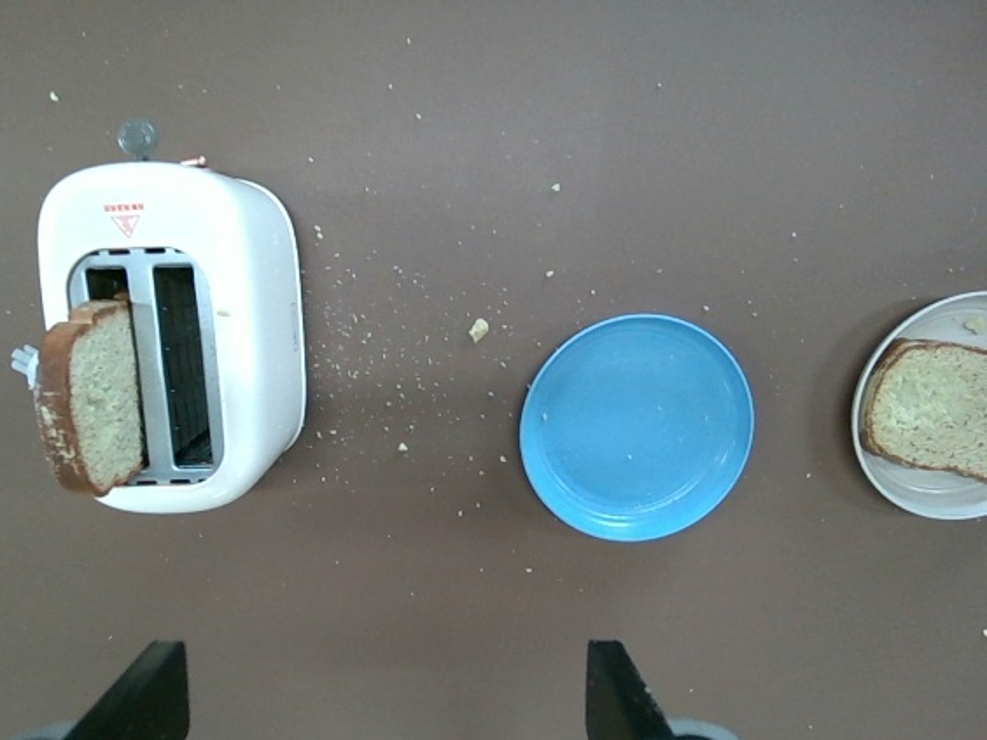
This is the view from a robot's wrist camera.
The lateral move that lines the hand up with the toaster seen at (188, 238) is 137 mm to the left.
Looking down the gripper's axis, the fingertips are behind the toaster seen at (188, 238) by 253 mm.
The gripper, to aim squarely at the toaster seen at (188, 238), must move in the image up.
